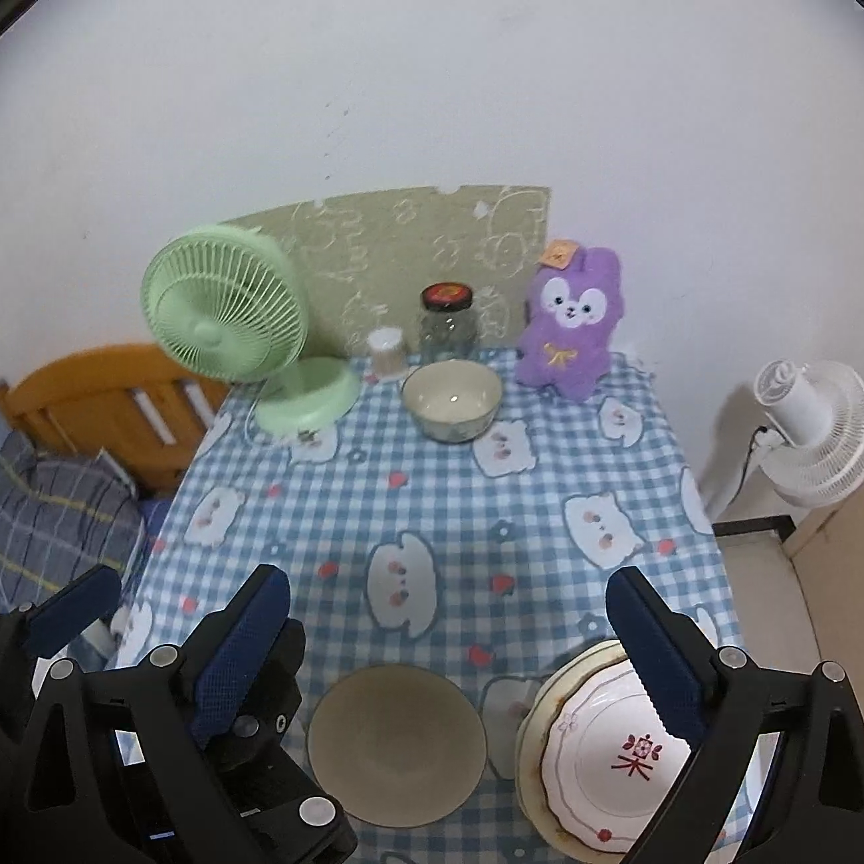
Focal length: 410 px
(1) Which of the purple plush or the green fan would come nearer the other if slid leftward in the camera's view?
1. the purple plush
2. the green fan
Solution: 1.
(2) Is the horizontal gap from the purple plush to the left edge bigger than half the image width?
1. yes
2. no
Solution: 1.
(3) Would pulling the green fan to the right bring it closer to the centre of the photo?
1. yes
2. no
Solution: 1.
